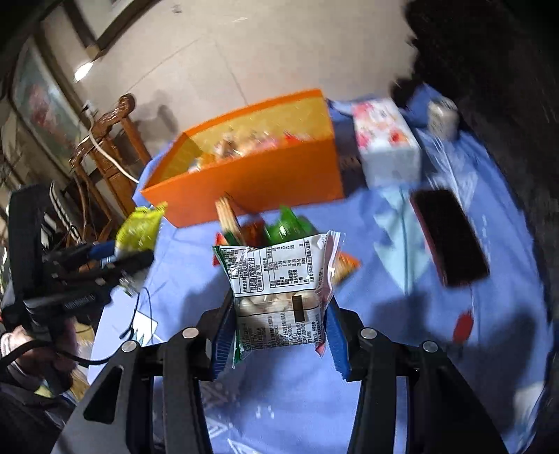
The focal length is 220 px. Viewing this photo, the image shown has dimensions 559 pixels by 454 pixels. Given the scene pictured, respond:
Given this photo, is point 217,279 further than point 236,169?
Yes

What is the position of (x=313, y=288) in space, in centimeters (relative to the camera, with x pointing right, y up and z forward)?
(1.6, -2.6, 10.5)

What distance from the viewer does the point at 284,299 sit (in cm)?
10.4

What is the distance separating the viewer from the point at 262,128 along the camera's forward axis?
0.44 meters

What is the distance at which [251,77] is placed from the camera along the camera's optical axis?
446 millimetres

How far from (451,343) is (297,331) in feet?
0.66

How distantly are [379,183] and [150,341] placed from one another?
0.45m

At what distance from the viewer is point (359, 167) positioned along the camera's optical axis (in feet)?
1.12

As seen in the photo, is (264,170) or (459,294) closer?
(459,294)

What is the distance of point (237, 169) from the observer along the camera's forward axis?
27.8cm

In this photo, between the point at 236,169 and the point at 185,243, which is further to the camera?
the point at 185,243

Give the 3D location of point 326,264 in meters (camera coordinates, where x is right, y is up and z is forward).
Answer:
(0.023, -0.014, 0.108)

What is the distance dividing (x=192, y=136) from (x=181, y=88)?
22.1 cm

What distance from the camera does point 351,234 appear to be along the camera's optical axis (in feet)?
0.91

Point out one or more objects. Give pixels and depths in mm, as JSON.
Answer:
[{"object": "red packet", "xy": [253, 232], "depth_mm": 311}, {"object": "can", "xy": [442, 117], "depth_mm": 267}, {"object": "tissue box", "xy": [386, 140], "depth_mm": 247}, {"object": "white snack packet", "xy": [280, 279], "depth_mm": 106}, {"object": "blue tablecloth", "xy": [326, 401], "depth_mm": 173}, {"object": "green packet", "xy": [287, 227], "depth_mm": 283}]

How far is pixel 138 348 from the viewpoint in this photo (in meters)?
0.06

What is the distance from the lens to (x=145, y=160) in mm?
545

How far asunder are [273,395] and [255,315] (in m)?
0.16
